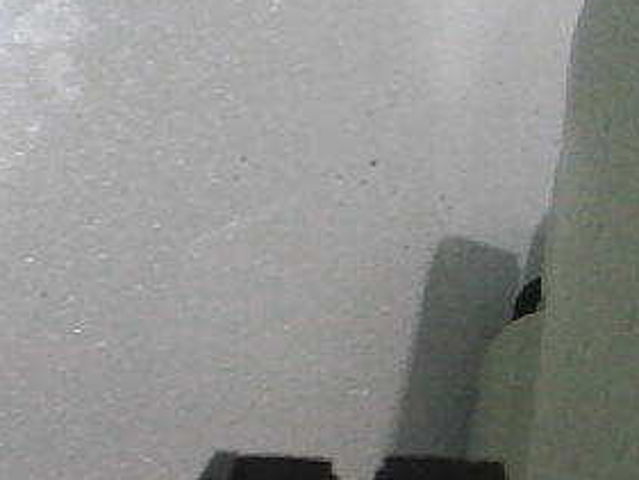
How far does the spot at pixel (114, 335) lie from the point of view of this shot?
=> The depth is 320 mm.
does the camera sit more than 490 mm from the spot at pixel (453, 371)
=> Nope
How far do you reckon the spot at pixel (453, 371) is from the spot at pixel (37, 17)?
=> The distance is about 168 mm.
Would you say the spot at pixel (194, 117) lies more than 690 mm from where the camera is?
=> Nope
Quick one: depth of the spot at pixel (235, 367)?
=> It's 332 mm away.
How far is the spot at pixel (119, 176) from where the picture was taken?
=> Around 335 mm.
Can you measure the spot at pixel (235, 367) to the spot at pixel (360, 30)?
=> approx 127 mm
